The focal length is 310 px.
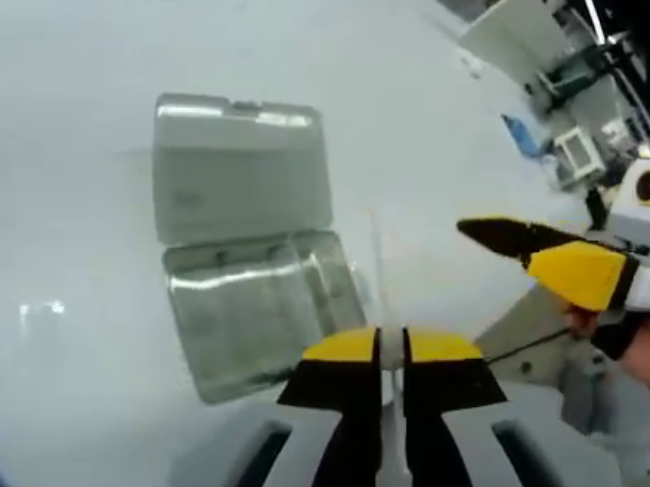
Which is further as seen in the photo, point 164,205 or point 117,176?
point 117,176

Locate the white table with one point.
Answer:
(49, 73)

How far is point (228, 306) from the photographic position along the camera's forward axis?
0.889 ft

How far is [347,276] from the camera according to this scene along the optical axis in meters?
0.292

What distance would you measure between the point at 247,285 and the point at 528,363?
7.539 feet

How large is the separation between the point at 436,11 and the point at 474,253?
1.057m

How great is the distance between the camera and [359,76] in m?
0.485

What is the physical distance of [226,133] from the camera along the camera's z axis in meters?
0.252

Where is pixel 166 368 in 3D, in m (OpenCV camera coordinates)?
(-0.136, 0.108, 0.225)

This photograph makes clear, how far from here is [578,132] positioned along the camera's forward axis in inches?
34.21

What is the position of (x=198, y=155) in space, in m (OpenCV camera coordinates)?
(-0.108, -0.068, 0.240)

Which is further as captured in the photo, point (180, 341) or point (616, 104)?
point (616, 104)

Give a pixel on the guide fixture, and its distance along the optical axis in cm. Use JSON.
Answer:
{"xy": [256, 312], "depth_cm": 28.3}

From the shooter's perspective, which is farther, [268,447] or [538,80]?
[538,80]

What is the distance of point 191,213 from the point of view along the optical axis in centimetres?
23.9

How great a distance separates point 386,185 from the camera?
0.430 metres

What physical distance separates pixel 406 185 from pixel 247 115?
0.276 meters

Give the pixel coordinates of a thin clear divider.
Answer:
[380, 272]

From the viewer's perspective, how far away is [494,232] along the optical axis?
6.20 inches

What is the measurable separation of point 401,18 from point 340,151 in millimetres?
603
